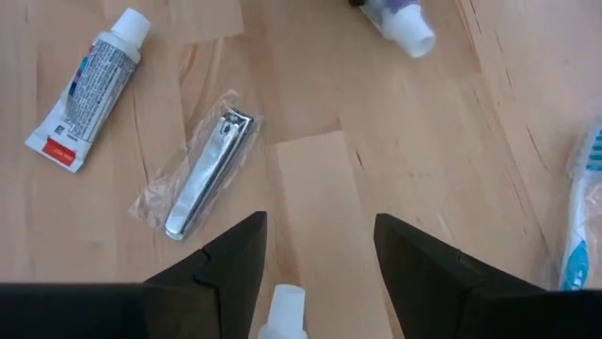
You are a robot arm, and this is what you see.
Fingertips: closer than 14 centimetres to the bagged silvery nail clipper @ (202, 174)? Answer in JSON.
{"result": true}
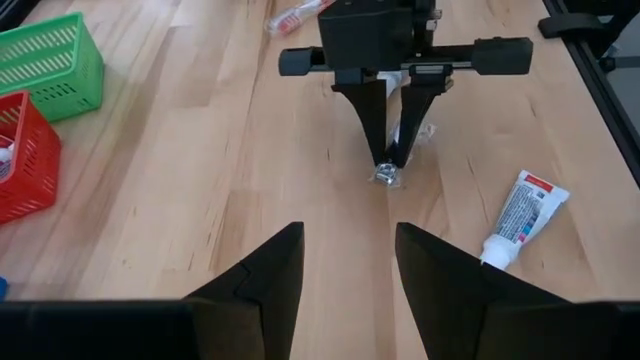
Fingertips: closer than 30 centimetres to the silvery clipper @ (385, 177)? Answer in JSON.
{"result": true}
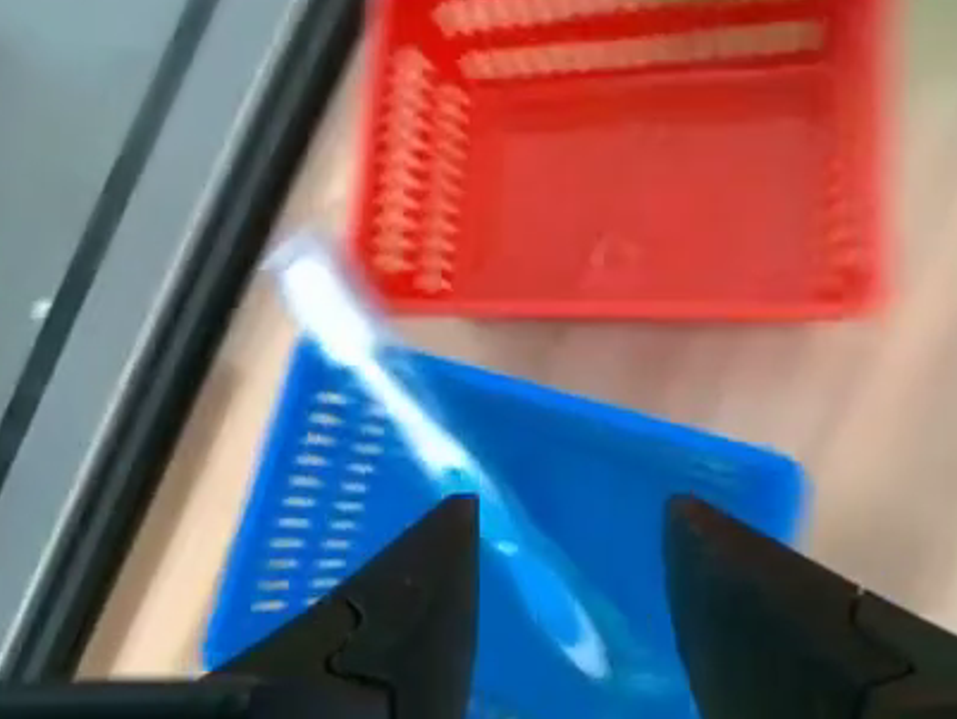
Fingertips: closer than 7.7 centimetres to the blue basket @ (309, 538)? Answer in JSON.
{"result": false}
